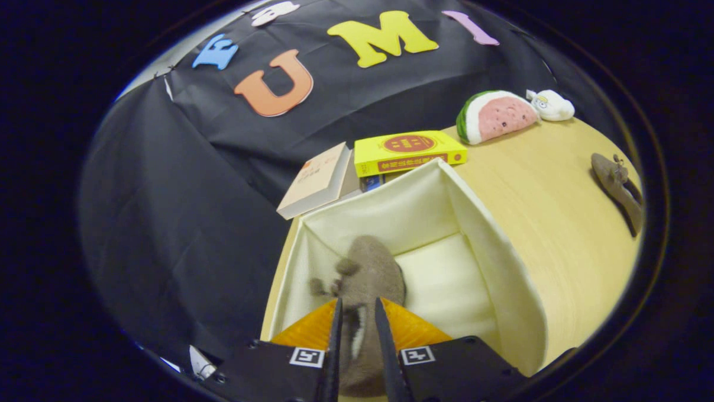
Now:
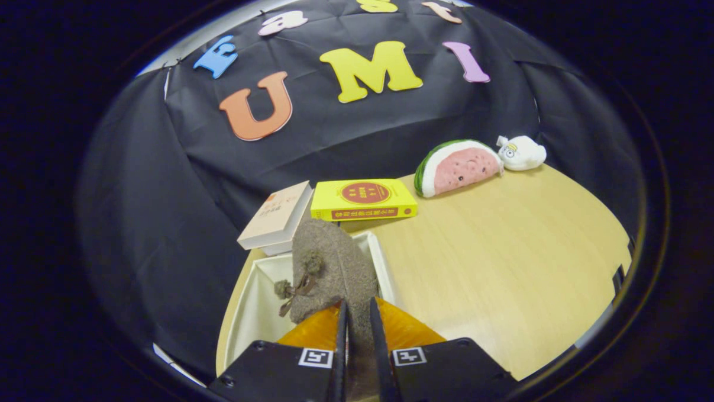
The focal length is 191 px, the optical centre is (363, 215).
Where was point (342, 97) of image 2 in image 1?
[361, 63]
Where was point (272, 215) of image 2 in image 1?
[312, 178]
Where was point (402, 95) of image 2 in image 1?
[421, 56]
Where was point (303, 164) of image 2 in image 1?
[335, 129]
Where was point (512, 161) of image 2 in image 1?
[546, 111]
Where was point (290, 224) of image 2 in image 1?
[334, 182]
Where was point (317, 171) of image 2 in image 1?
[351, 134]
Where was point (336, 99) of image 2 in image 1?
[356, 65]
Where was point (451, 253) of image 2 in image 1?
[510, 198]
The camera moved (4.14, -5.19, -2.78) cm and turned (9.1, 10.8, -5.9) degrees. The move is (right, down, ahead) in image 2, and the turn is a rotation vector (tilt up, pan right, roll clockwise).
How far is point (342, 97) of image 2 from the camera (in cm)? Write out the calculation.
Match in image 1: (361, 63)
Lens distortion: too large to triangulate
Depth by eye: about 59.6 cm
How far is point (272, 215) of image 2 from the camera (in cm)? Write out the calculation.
Match in image 1: (312, 178)
Lens distortion: too large to triangulate
Depth by eye: about 47.3 cm
